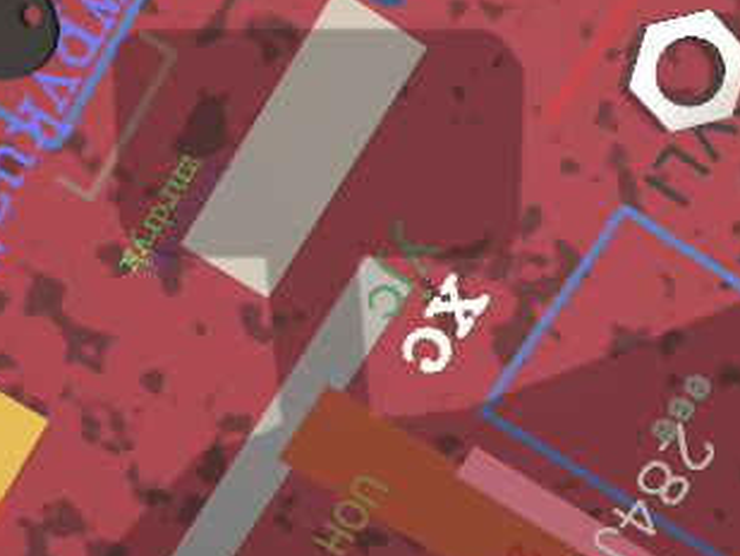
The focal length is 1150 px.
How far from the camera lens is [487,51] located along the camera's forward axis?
0.214m

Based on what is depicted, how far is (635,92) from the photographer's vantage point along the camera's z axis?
0.203m

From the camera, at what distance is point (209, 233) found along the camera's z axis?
0.227 meters

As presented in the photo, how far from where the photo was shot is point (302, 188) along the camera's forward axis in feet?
0.733

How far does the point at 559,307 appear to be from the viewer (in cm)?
22.4

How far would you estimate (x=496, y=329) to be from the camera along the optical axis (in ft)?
0.743

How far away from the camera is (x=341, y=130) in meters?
0.220
